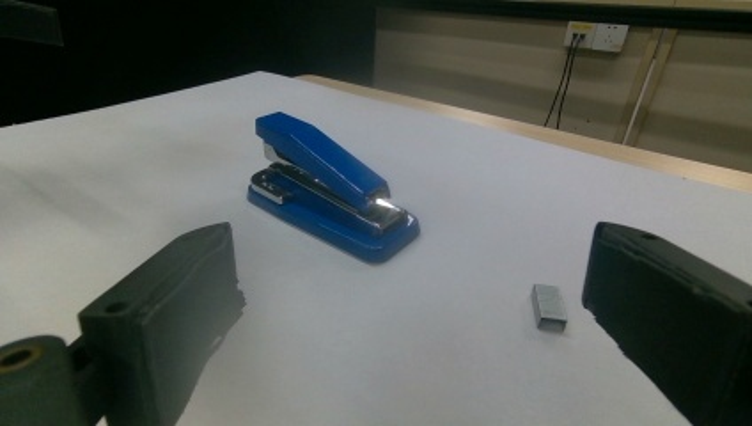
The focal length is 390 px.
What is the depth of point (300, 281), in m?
0.221
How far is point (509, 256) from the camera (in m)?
0.239
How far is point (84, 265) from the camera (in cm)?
23.3
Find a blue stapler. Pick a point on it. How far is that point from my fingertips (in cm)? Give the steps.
Where the fingertips would meet: at (406, 235), depth ≈ 11.2 cm
Blue stapler: at (316, 189), depth ≈ 26.5 cm
Forward = object depth - fingertip depth = 26.5 - 11.2 = 15.3 cm
Right of the fingertips ≈ -4.9 cm
Down from the fingertips ≈ -2.3 cm
Straight-line distance = sqrt(forward^2 + right^2 + down^2) = sqrt(15.3^2 + (-4.9)^2 + (-2.3)^2) = 16.2 cm
